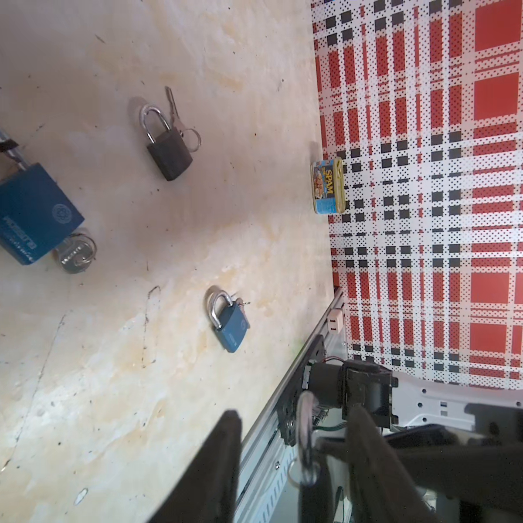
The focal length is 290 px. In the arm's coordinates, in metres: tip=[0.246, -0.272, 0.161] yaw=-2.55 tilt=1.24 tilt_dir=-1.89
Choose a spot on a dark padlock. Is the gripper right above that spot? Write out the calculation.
Dark padlock: at (171, 154)
Where the gripper would land: (21, 383)
Error right in the image ~ 0.072 m
Error up in the image ~ 0.148 m
Image right, in the arm's axes = (cos(yaw), sin(yaw)) = (cos(-2.55), sin(-2.55)) = (-0.830, -0.558)
Image up, in the arm's axes = (-sin(yaw), cos(yaw)) = (0.558, -0.830)
Move = error right * image right + error up * image up = 0.072 * (-0.830, -0.558) + 0.148 * (0.558, -0.830) = (0.023, -0.163) m
New position = tip + move = (0.246, -0.272) + (0.023, -0.163) = (0.269, -0.435) m
Length of the move = sqrt(0.023**2 + (-0.163)**2) = 0.165 m
Lined up (within 0.02 m)? 0.165 >= 0.02, so no
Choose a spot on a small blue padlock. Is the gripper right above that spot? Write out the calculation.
Small blue padlock: at (231, 331)
Where the gripper would land: (21, 383)
Error right in the image ~ 0.169 m
Error up in the image ~ 0.013 m
Image right, in the arm's axes = (cos(yaw), sin(yaw)) = (cos(-2.55), sin(-2.55)) = (-0.830, -0.558)
Image up, in the arm's axes = (-sin(yaw), cos(yaw)) = (0.558, -0.830)
Move = error right * image right + error up * image up = 0.169 * (-0.830, -0.558) + 0.013 * (0.558, -0.830) = (-0.133, -0.105) m
New position = tip + move = (0.246, -0.272) + (-0.133, -0.105) = (0.113, -0.377) m
Length of the move = sqrt((-0.133)**2 + (-0.105)**2) = 0.169 m
Lined up (within 0.02 m)? 0.169 >= 0.02, so no
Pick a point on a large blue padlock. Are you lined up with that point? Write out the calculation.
Large blue padlock: at (21, 218)
Where the gripper would land: (21, 383)
Error right in the image ~ -0.016 m
Error up in the image ~ 0.076 m
Image right, in the arm's axes = (cos(yaw), sin(yaw)) = (cos(-2.55), sin(-2.55)) = (-0.830, -0.558)
Image up, in the arm's axes = (-sin(yaw), cos(yaw)) = (0.558, -0.830)
Move = error right * image right + error up * image up = -0.016 * (-0.830, -0.558) + 0.076 * (0.558, -0.830) = (0.056, -0.054) m
New position = tip + move = (0.246, -0.272) + (0.056, -0.054) = (0.302, -0.326) m
Length of the move = sqrt(0.056**2 + (-0.054)**2) = 0.078 m
Lined up (within 0.02 m)? 0.078 >= 0.02, so no
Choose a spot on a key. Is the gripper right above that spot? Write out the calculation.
Key: at (76, 255)
Where the gripper would land: (21, 383)
Error right in the image ~ 0.014 m
Error up in the image ~ 0.064 m
Image right, in the arm's axes = (cos(yaw), sin(yaw)) = (cos(-2.55), sin(-2.55)) = (-0.830, -0.558)
Image up, in the arm's axes = (-sin(yaw), cos(yaw)) = (0.558, -0.830)
Move = error right * image right + error up * image up = 0.014 * (-0.830, -0.558) + 0.064 * (0.558, -0.830) = (0.024, -0.061) m
New position = tip + move = (0.246, -0.272) + (0.024, -0.061) = (0.270, -0.333) m
Length of the move = sqrt(0.024**2 + (-0.061)**2) = 0.066 m
Lined up (within 0.02 m)? 0.066 >= 0.02, so no
